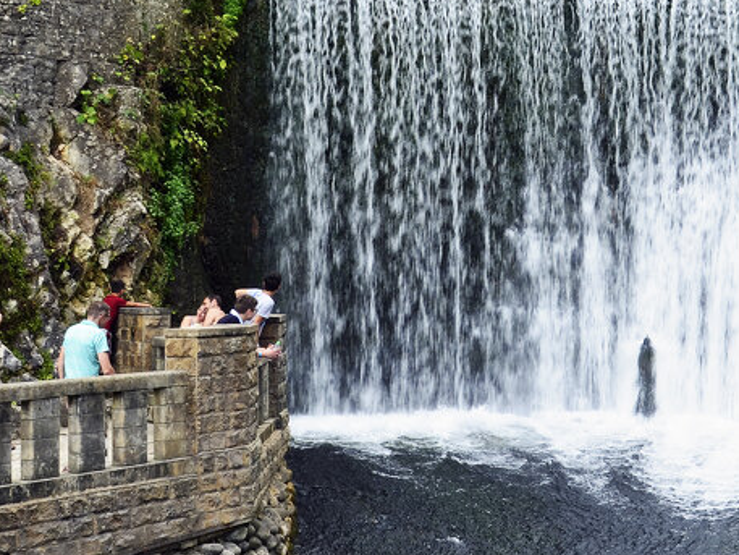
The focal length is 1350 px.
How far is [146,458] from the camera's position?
1052 cm

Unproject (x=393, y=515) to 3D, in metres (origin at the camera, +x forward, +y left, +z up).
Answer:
(12.80, -0.25, -2.20)

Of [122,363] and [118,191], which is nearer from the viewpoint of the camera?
[122,363]

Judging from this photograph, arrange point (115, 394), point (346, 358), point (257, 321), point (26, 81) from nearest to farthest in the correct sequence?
1. point (115, 394)
2. point (257, 321)
3. point (26, 81)
4. point (346, 358)

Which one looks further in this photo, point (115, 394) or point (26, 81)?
point (26, 81)

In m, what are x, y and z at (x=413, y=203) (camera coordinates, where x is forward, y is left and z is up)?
(18.03, -0.59, 0.99)

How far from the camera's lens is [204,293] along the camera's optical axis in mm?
17050

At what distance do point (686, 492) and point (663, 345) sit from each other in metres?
4.61

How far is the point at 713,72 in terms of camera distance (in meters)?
17.5

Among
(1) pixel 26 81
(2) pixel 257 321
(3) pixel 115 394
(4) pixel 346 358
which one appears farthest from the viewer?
(4) pixel 346 358

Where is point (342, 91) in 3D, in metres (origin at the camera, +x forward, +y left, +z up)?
(17.80, 0.34, 2.42)

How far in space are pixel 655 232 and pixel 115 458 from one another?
9.55 metres

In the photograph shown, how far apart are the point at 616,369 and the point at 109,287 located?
6.58m

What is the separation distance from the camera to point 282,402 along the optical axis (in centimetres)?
1301

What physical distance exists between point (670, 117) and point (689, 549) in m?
7.83

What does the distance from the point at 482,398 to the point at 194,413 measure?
7.66m

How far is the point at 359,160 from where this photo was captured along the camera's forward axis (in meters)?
17.9

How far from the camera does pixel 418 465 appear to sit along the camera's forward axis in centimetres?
1468

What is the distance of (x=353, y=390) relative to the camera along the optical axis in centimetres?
1776

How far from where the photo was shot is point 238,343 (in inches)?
438

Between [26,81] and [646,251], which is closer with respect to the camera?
[26,81]

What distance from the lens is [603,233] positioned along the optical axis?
1793 cm

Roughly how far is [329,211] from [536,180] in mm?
2764
